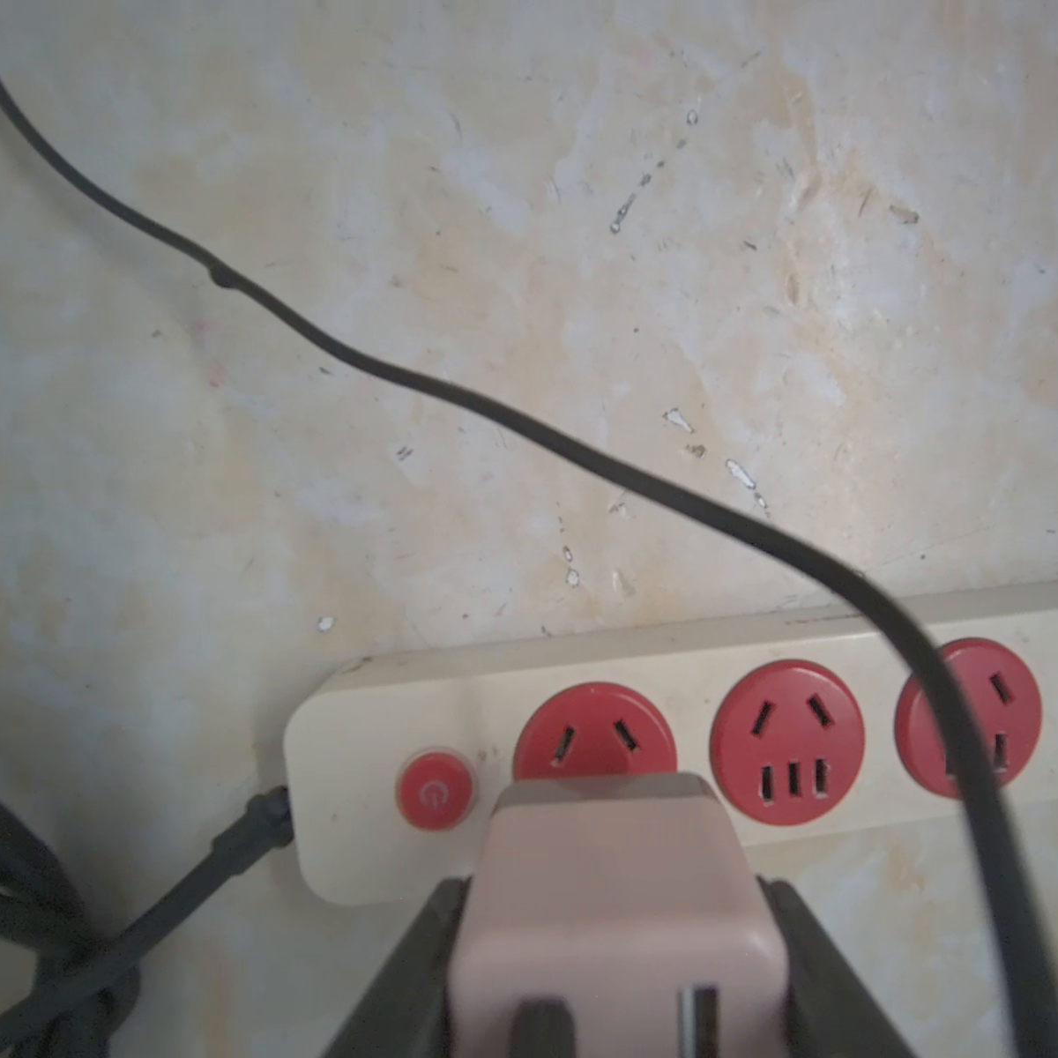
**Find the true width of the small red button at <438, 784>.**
16mm

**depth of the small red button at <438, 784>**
127mm

